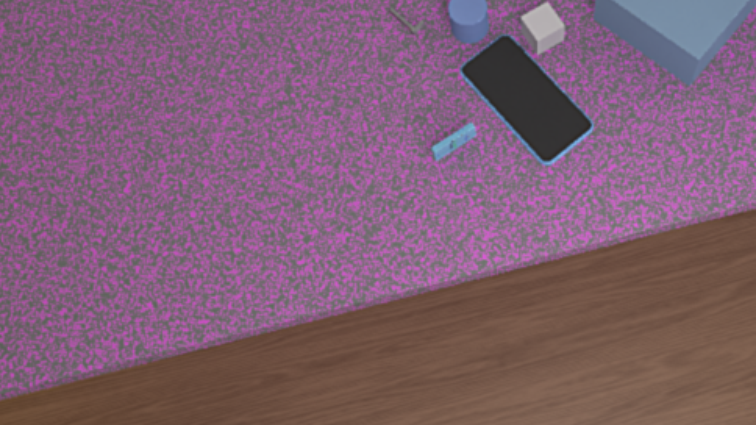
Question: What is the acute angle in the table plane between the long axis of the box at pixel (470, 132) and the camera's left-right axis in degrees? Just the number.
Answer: 32

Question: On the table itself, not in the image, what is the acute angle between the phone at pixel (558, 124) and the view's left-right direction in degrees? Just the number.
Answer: 52

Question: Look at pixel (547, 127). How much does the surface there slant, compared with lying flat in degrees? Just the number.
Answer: 0

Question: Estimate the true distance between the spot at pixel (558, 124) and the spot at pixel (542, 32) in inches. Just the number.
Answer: 4

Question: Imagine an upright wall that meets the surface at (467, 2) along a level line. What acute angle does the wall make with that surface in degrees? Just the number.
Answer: 90

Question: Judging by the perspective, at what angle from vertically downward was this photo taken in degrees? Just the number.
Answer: 19

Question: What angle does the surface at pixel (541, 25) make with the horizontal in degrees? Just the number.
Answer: 1

